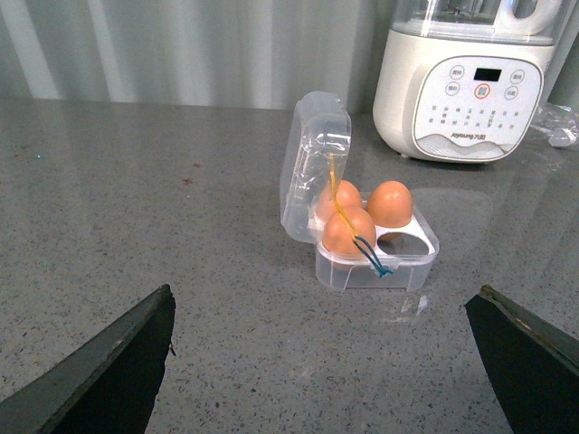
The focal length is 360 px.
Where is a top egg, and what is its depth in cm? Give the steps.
Location: (391, 205)
Edge pixels: (367, 204), (412, 204)
Size in the image = 412 - 367 = 45 px
Physical size ≈ 3.9 cm
Distance from the camera = focal length × physical size / size in the image = 360 × 3.9 / 45 = 31.2 cm
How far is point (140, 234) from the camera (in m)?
0.346
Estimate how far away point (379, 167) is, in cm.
51.9
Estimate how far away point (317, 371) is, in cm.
22.8
